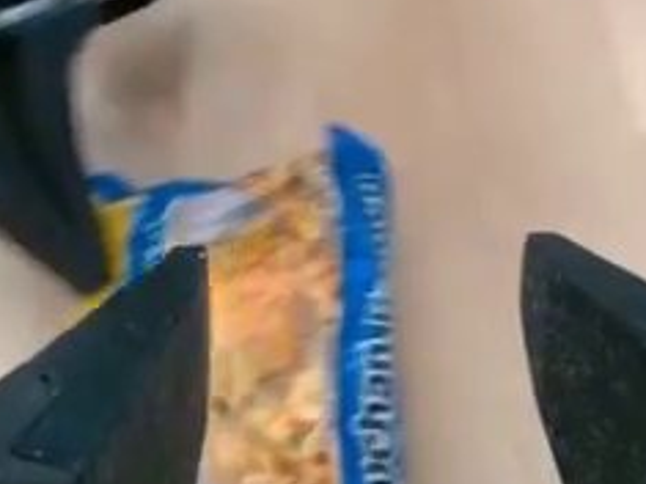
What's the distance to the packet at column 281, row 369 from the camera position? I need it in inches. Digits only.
8.8

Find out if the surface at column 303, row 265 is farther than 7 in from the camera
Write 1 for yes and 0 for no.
1

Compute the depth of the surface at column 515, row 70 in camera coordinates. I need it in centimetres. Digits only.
27.7

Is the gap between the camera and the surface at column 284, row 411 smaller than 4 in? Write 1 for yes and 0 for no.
0

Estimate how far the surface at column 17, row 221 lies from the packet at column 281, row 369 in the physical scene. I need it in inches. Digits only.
3.4

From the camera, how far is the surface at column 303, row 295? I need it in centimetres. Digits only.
23.3

